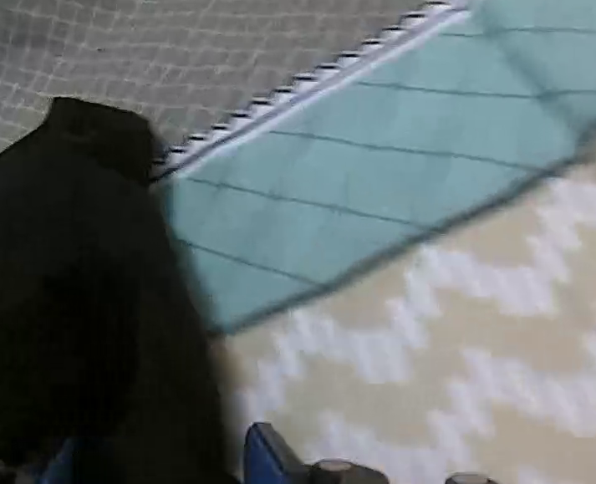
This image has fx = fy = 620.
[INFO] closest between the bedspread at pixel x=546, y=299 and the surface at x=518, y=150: The bedspread at pixel x=546, y=299.
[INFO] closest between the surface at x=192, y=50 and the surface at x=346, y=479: The surface at x=346, y=479.
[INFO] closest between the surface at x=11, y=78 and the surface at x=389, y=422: The surface at x=389, y=422.
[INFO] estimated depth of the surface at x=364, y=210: 16.6 centimetres.
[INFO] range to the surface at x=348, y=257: 16.0 centimetres.
